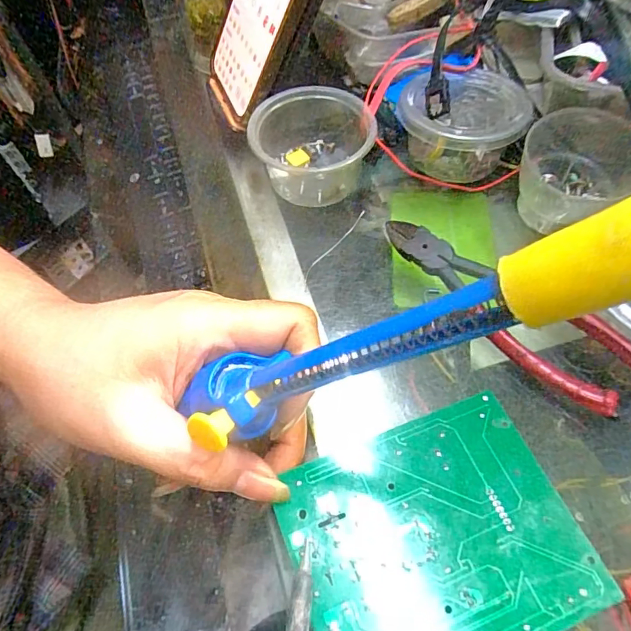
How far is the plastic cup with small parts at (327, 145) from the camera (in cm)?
31.0
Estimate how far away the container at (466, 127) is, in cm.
30.8
